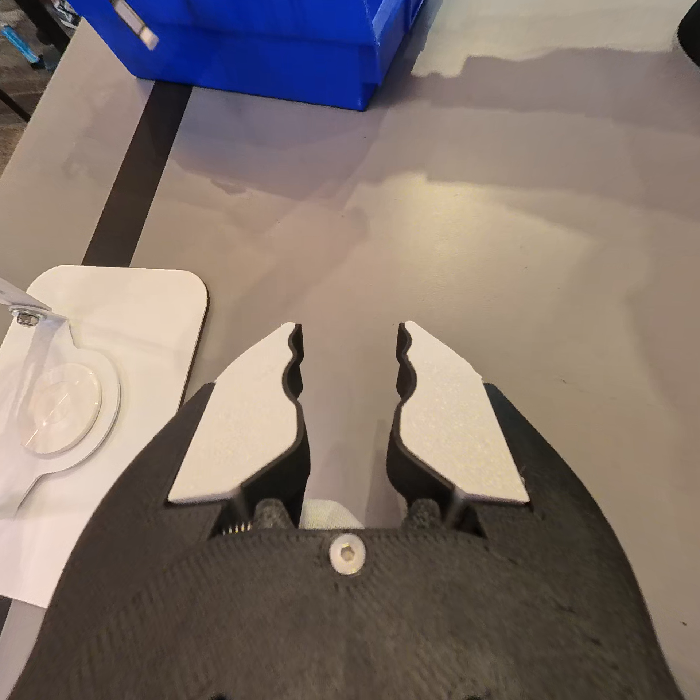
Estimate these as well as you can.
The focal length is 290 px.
estimated depth of the black strip @ 140,170 (mm): 273
the point at 375,365 range from camera (mm): 193
depth reading for the grey table @ 454,227 (mm): 213
the blue bin @ 265,49 depth from viewpoint (mm): 231
closer: the point at 624,438 or the point at 447,426: point at 447,426
